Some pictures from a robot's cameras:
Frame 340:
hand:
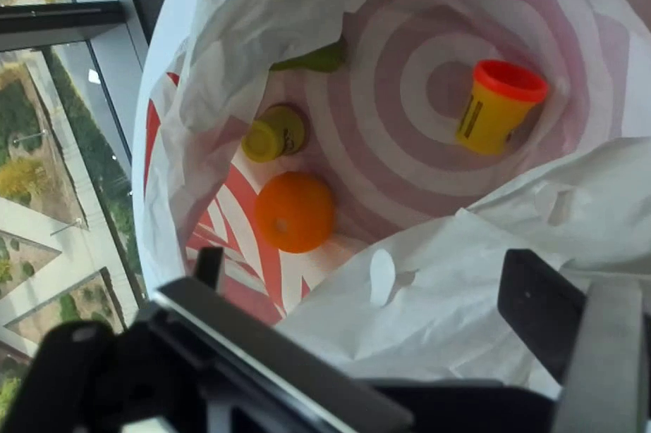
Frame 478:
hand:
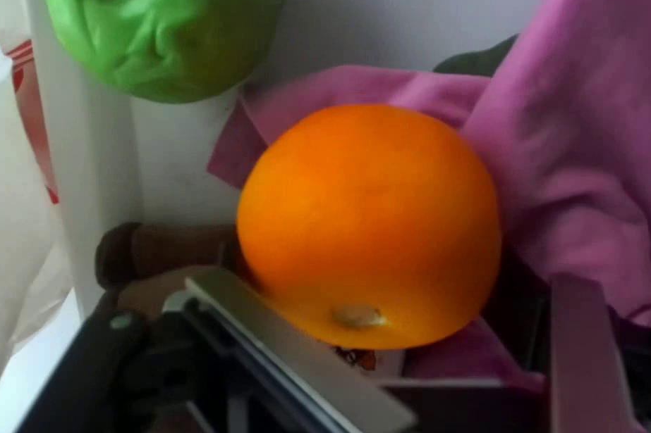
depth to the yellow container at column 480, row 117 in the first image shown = 38.5 cm
